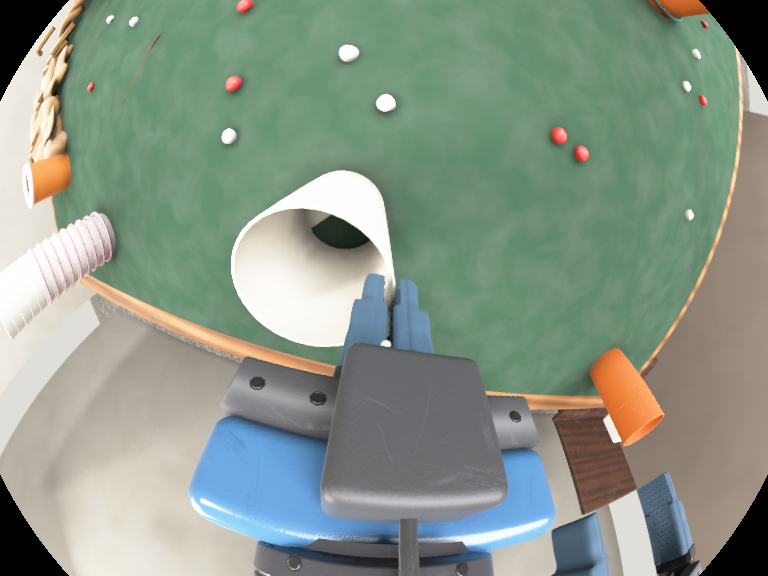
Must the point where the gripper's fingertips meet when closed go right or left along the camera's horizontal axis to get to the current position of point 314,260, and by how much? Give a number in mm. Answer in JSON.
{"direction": "left", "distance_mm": 72}

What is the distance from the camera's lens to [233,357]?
1.546 metres

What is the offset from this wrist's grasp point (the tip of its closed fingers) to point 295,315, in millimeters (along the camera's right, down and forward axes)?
(-71, 17, 34)

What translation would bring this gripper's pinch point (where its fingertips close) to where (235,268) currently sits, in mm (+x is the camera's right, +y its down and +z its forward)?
(-95, -17, -16)

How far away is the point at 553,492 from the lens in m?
1.070

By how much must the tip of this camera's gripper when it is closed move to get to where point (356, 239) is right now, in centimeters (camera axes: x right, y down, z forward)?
(-3.2, -5.7, 11.6)

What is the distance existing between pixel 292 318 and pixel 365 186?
12.3cm

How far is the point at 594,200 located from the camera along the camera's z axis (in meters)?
0.222

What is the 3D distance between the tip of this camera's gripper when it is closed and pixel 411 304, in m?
0.032

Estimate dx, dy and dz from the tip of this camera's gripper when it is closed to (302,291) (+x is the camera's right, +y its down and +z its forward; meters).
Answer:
(-0.072, -0.002, 0.055)

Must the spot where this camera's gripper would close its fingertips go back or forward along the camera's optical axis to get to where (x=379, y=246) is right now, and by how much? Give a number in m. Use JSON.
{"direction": "back", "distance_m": 0.026}

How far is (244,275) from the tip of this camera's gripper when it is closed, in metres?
0.097

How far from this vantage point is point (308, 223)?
26.7 cm

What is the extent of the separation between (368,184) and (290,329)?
141 millimetres

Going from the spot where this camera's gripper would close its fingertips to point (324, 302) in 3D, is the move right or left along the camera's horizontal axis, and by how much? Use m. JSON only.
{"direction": "left", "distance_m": 0.052}

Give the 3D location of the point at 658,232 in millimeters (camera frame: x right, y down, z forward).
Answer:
(413, -83, 221)

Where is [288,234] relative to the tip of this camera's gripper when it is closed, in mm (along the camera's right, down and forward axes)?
(-91, -55, 67)

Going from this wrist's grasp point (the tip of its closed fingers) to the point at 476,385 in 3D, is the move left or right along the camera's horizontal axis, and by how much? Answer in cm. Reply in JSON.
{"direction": "right", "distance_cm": 1.8}

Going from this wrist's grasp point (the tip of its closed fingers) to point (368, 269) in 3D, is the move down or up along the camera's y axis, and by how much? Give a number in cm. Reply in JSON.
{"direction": "up", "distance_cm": 2.1}

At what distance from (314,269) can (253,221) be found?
0.392ft
